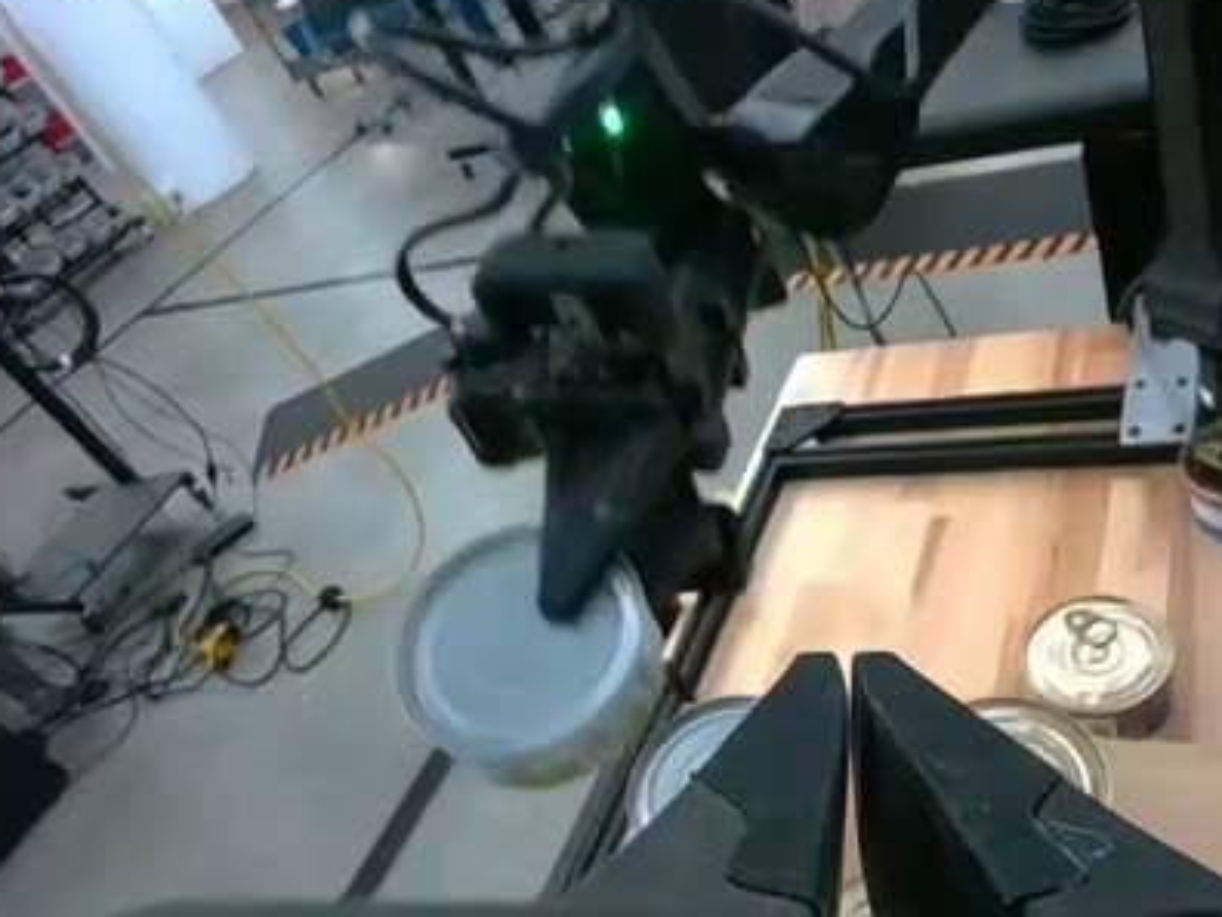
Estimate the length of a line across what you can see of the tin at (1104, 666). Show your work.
Real span ≈ 8.2 cm
Endpoints: (1026, 666), (1174, 666)
Apparent span = 1174 - 1026 = 148 px
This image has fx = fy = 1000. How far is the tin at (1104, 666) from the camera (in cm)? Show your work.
Distance from the camera = focal length * real span / apparent span = 1000 * 8.2 / 148 = 55.4 cm
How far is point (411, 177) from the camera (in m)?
4.775
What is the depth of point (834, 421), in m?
0.880
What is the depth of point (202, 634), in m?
2.576
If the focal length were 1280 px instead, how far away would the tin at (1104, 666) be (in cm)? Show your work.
Distance from the camera = focal length * real span / apparent span = 1280 * 8.2 / 148 = 70.9 cm
